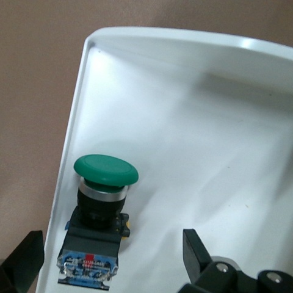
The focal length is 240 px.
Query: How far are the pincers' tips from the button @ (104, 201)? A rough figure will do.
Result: 3 centimeters
